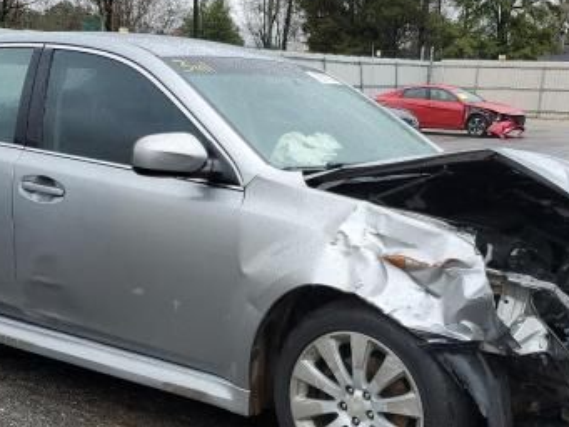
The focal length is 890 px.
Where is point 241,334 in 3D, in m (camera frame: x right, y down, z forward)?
(-0.16, 0.46, 3.35)

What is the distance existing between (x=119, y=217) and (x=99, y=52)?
2.72ft

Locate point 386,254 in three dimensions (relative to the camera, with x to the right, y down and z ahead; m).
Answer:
(0.35, 0.14, 3.06)

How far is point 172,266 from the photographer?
11.5 feet

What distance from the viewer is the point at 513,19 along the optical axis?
178ft

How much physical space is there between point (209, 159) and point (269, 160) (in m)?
0.24

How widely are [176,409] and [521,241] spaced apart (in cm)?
172

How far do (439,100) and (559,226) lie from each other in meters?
23.2

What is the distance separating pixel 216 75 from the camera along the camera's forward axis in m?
3.96

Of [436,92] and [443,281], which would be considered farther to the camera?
[436,92]

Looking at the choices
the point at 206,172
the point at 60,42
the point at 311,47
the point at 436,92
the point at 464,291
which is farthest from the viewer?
the point at 311,47

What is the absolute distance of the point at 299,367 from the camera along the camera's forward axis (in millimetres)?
3240

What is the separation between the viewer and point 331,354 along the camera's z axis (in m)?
3.16

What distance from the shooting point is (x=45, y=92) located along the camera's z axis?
13.4 ft

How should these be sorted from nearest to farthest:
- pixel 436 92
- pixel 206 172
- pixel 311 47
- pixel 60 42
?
1. pixel 206 172
2. pixel 60 42
3. pixel 436 92
4. pixel 311 47

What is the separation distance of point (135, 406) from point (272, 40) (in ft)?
203

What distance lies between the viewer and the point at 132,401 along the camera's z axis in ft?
13.5

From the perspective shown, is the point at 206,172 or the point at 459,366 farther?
the point at 206,172

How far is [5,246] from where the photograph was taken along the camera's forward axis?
4.01 metres

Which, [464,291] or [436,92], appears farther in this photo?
[436,92]

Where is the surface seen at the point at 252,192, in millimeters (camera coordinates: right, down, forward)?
(-121, -78, 3408)

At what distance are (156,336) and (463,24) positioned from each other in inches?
2096

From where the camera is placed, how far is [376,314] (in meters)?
3.06
